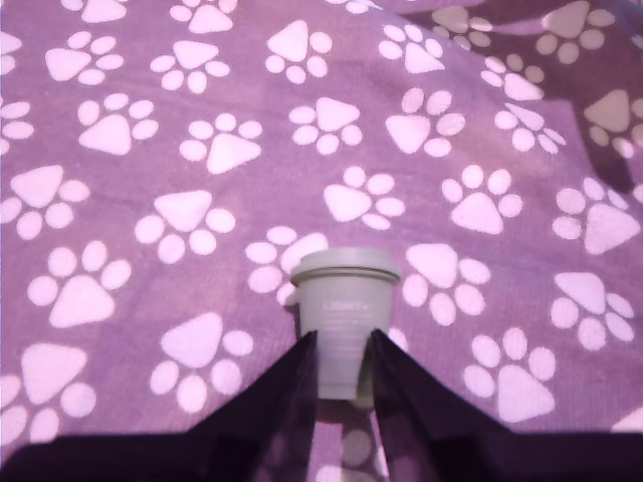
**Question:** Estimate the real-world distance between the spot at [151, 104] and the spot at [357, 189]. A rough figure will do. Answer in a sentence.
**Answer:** Measured in 3D, the distance from the spot at [151, 104] to the spot at [357, 189] is 9 cm.

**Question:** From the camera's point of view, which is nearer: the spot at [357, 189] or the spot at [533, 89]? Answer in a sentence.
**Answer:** The spot at [357, 189] and the spot at [533, 89] differ in depth, and the closer of them is the spot at [357, 189].

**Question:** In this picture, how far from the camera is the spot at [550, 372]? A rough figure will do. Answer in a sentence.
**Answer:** Along the camera's viewing axis, the spot at [550, 372] is 16 cm out.

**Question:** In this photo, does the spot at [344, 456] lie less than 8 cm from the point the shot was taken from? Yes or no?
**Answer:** no

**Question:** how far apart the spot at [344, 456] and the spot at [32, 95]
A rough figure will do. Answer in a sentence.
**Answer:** The 3D distance between the spot at [344, 456] and the spot at [32, 95] comes to 19 cm.

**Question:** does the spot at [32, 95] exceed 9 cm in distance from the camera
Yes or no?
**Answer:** yes

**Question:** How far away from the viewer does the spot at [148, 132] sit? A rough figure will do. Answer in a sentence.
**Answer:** The scene depth at the spot at [148, 132] is 19 cm.

